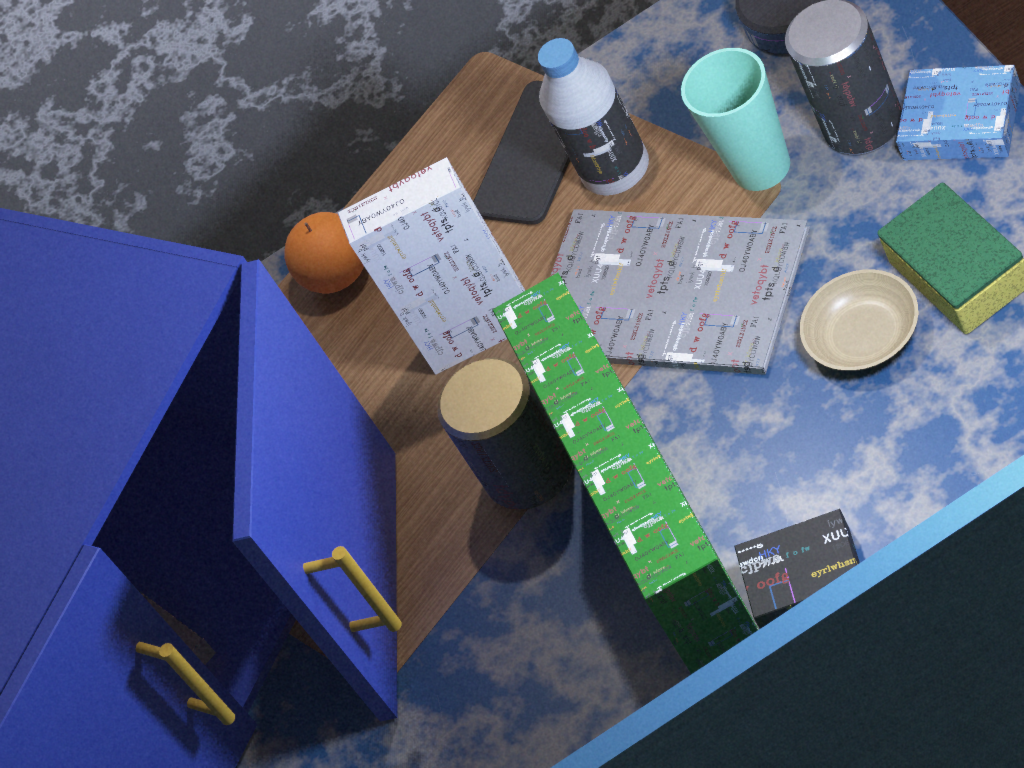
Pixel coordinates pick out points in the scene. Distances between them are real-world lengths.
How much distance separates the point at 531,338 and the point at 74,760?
17.26 inches

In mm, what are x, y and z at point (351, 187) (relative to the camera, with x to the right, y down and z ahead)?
(-162, -198, 2969)

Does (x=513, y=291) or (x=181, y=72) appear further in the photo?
(x=181, y=72)

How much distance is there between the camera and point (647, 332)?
2.320 meters

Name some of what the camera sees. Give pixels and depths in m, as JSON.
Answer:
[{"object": "can", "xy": [504, 433], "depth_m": 2.193}, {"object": "sponge", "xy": [954, 257], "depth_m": 2.218}]

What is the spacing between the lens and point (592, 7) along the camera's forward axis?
2955 mm

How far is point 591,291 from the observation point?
7.751ft

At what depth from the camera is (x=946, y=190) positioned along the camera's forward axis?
225.6cm

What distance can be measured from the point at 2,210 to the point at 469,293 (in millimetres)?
369

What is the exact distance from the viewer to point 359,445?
89.22 inches

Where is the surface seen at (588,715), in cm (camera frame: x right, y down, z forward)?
(5.6, 24.3, 215.5)

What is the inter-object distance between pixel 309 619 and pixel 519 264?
0.448 metres

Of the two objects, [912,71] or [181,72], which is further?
[181,72]

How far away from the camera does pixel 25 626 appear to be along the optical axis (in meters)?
2.024

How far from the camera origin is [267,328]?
2125mm

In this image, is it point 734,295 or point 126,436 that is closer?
point 126,436

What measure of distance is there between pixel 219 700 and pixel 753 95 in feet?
2.041

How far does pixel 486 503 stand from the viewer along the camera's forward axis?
2.294m
